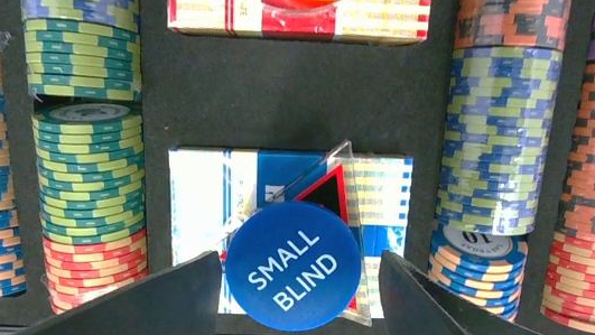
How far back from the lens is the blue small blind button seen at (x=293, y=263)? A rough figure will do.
Around 0.16 meters

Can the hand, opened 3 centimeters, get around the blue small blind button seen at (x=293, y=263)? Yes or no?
No

